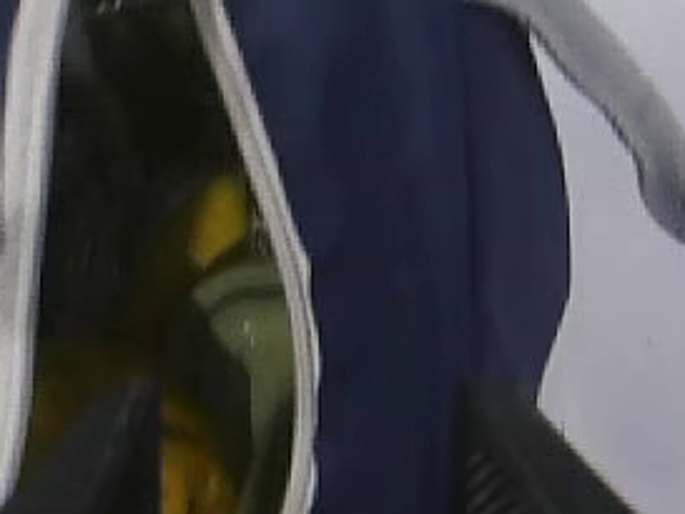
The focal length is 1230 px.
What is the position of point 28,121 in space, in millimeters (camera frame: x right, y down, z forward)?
(-49, -21, 190)

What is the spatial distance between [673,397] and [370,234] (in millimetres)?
213

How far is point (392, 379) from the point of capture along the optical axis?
0.18 m

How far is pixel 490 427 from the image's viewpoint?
4.19 inches

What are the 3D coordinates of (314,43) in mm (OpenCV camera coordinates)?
(-4, -33, 189)

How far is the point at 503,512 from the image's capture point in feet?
0.32

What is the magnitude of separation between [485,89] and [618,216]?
20.9 cm

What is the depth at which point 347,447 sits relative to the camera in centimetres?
17.6

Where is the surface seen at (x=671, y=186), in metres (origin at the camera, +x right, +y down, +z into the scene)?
(0.065, -0.014, 0.244)

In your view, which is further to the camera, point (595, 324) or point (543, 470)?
point (595, 324)

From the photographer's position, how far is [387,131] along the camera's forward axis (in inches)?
7.28

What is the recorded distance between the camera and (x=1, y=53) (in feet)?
0.65

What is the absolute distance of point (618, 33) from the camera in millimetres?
415

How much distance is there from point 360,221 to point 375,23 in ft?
0.10

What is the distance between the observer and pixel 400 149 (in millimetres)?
184

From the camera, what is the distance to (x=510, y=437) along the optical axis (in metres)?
0.10

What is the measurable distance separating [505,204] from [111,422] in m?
0.10

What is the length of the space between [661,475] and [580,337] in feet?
0.15

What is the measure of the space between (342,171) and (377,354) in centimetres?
2.8
